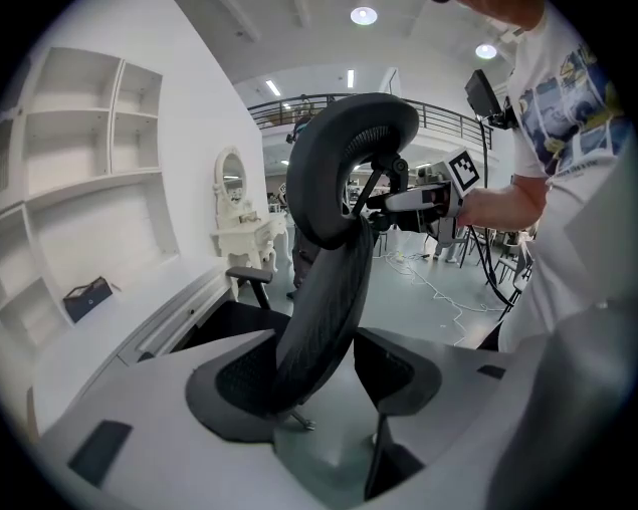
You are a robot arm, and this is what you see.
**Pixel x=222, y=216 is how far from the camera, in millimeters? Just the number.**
1274

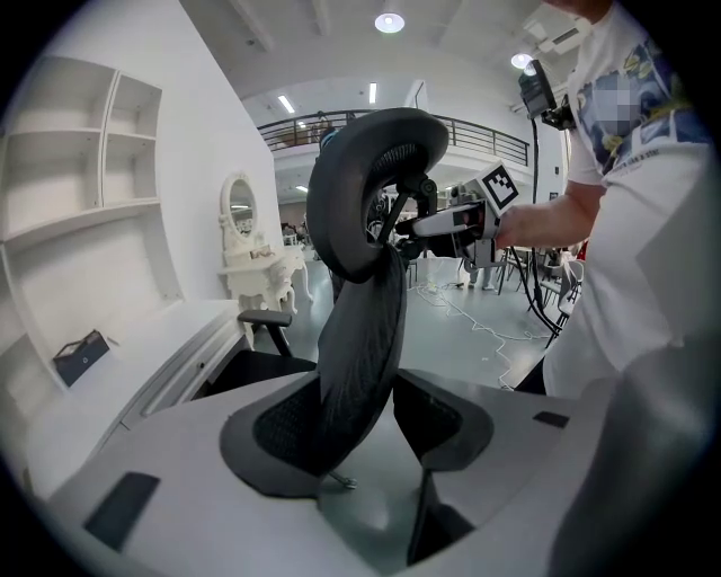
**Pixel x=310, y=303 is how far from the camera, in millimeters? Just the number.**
2174

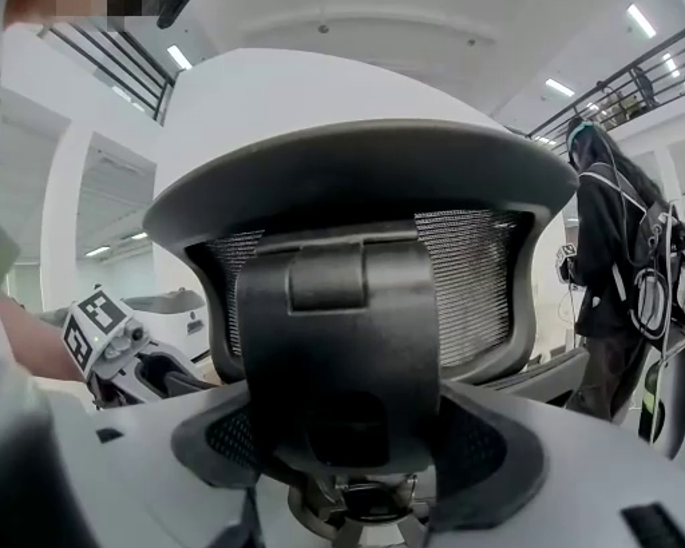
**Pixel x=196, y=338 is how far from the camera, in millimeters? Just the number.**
1068

